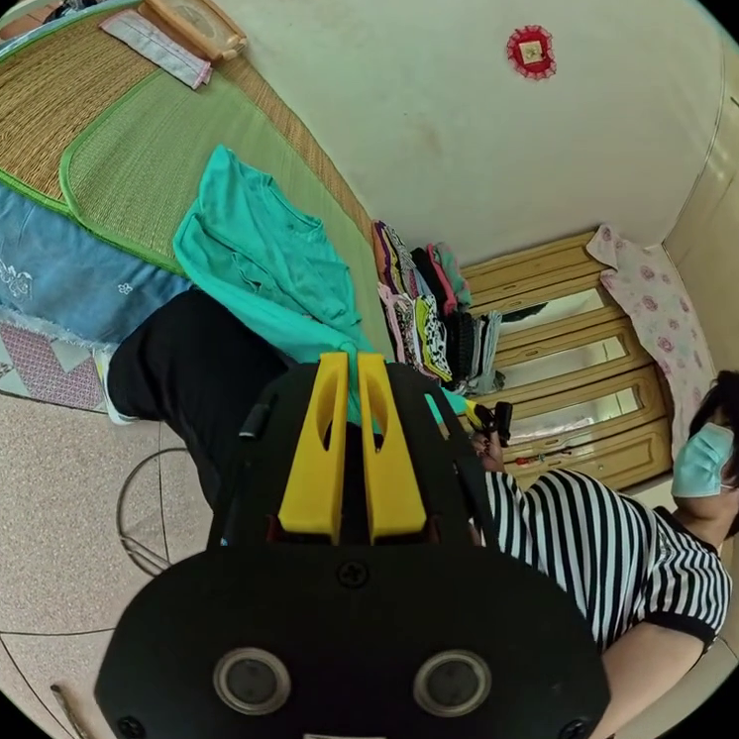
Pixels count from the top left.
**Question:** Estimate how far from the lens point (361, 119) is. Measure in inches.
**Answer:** 38.5 in

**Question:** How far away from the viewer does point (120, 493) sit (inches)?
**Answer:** 23.1 in

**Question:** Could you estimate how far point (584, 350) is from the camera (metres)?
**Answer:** 1.689 m

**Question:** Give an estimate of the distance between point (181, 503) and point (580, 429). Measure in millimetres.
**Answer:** 2252 mm

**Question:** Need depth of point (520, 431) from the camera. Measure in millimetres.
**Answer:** 1780 mm

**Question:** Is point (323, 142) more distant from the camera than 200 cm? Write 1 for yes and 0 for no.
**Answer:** 0

